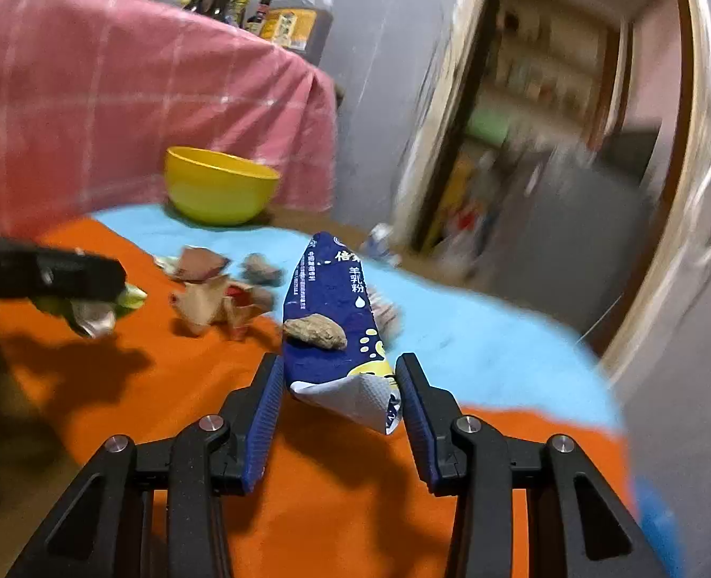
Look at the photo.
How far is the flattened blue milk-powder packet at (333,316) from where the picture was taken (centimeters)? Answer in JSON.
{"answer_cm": 14.5}

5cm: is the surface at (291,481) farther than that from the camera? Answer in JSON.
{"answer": true}

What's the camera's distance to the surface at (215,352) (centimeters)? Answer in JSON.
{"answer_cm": 15.3}

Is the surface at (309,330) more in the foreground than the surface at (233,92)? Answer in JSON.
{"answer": true}

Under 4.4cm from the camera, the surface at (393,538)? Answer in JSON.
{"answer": false}

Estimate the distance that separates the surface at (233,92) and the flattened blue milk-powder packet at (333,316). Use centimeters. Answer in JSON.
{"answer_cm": 40.4}

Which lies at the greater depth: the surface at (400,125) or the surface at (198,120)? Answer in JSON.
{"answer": "surface at (400,125)"}

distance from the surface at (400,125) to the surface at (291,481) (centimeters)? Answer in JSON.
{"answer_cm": 74.0}

